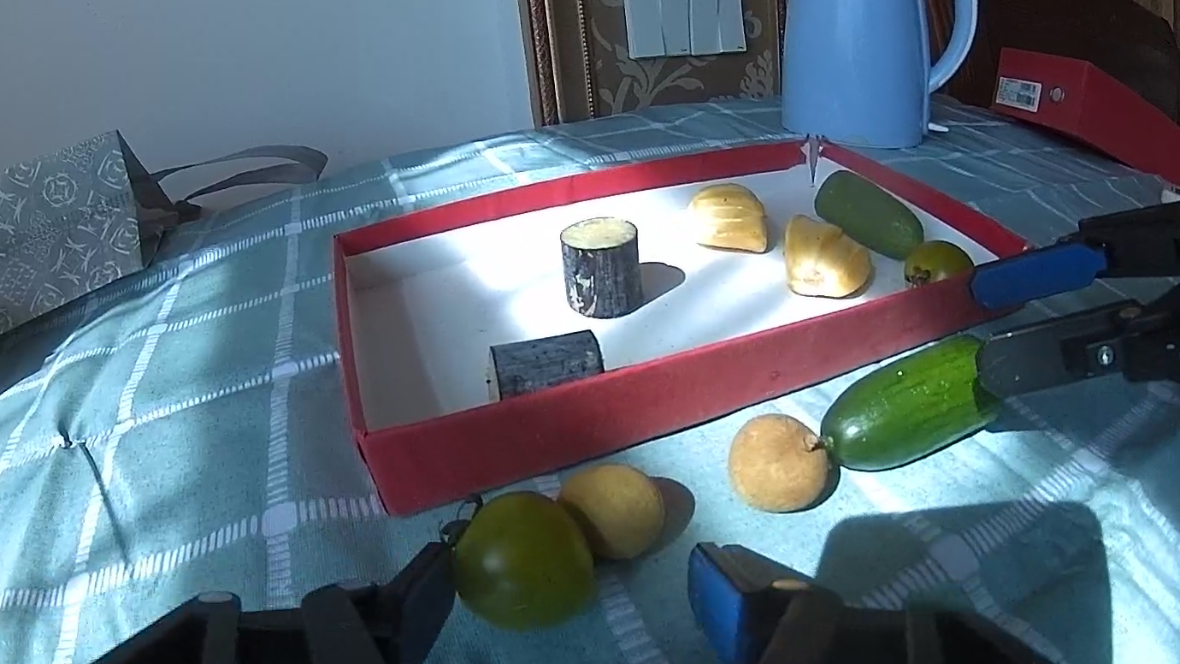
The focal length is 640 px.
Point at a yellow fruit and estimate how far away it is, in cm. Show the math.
Location: (613, 500)
Endpoints: (590, 468), (646, 550)
Span in the image = √((646 - 590)² + (550 - 468)²) = 99 px
Actual span ≈ 2.7 cm
Depth = focal length × actual span / span in the image = 640 × 2.7 / 99 = 17.5 cm
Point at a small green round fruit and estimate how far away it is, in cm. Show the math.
Location: (522, 559)
Endpoints: (512, 492), (532, 628)
Span in the image = √((532 - 512)² + (628 - 492)²) = 137 px
Actual span ≈ 3.2 cm
Depth = focal length × actual span / span in the image = 640 × 3.2 / 137 = 14.9 cm
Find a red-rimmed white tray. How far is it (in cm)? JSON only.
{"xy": [442, 284], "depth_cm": 31.4}
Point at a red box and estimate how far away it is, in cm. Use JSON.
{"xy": [1064, 95], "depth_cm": 51.2}
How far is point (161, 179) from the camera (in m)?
0.47
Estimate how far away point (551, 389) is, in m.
0.18
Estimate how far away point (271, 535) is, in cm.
18.3
